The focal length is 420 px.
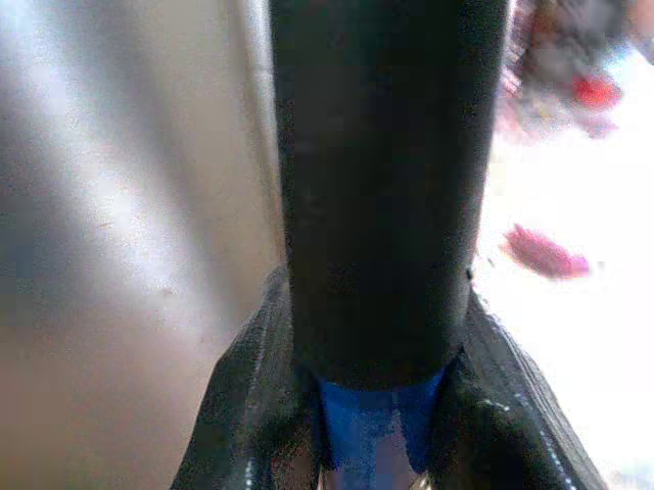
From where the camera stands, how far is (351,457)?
0.224 ft

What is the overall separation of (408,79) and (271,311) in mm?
43

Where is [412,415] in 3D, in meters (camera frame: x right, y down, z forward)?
(0.013, 0.027, 0.064)

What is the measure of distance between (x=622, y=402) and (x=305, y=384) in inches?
44.02

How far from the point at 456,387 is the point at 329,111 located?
0.148ft

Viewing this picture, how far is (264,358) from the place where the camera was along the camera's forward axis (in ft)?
0.207

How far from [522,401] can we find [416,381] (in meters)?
0.014

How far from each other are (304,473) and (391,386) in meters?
0.019

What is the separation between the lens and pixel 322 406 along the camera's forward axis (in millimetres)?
64

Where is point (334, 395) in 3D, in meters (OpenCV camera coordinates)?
(0.001, 0.023, 0.062)

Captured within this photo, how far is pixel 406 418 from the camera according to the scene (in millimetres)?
64

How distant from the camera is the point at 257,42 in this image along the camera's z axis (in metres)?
0.594

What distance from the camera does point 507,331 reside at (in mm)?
69

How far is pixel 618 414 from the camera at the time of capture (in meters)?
0.885

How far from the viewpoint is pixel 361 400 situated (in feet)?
0.201

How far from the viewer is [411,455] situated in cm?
6.9

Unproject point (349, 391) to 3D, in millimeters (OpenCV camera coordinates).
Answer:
(3, 22, 61)

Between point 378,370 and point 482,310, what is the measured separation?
2.3 centimetres
